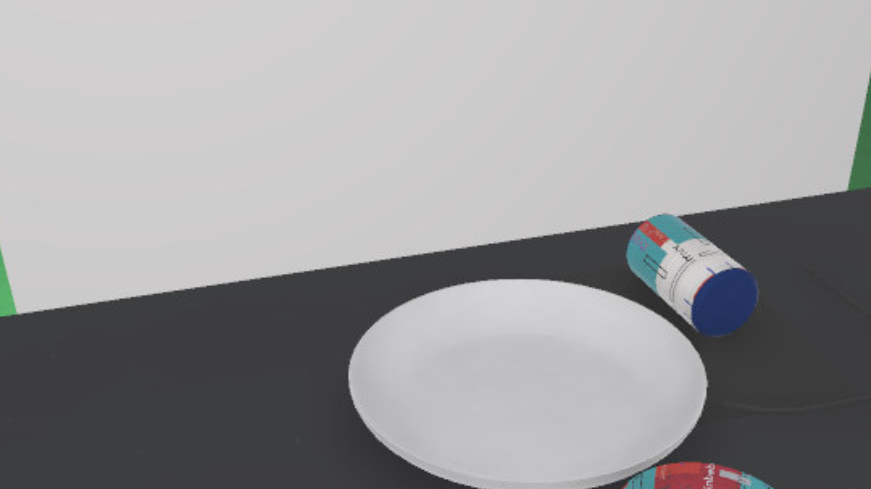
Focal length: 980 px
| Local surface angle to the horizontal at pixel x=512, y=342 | 0 degrees |
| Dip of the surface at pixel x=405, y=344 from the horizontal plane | 30 degrees |
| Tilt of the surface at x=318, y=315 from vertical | 90 degrees |
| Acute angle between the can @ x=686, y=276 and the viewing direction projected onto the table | 18 degrees |
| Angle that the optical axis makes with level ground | 27 degrees |
